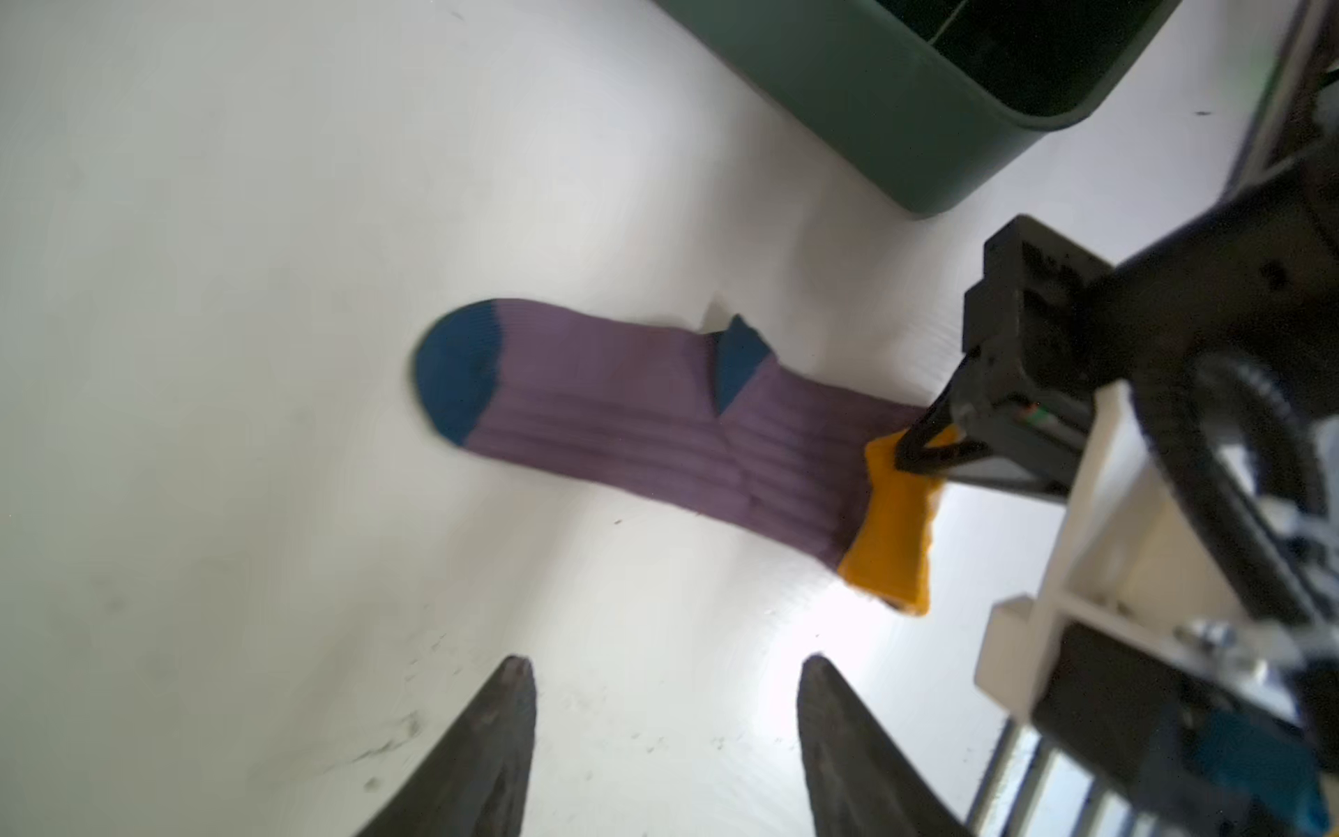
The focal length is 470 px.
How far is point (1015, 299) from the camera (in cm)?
14.9
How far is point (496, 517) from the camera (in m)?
0.249
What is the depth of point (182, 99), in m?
0.281
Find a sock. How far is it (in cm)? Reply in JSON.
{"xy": [616, 413], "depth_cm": 25.2}
